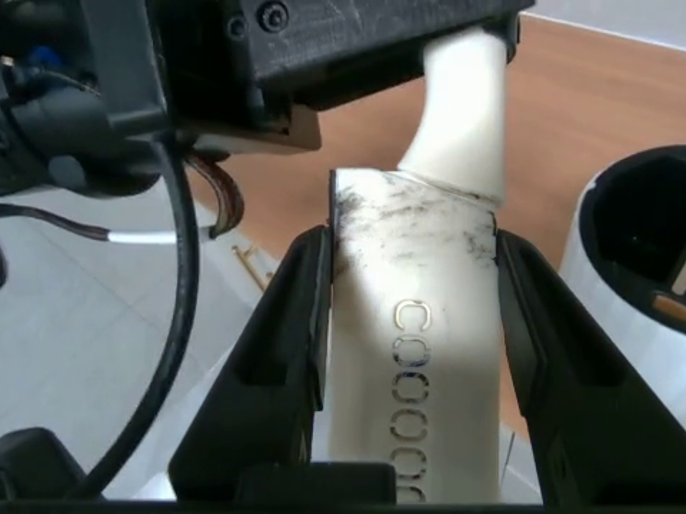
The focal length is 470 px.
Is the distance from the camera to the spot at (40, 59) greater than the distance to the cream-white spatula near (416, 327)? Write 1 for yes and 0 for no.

1

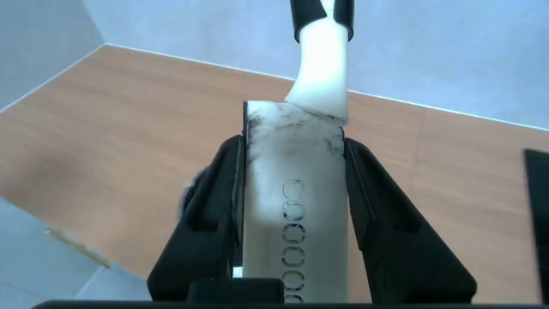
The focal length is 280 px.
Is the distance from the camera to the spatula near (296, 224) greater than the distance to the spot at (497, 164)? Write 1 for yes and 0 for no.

0

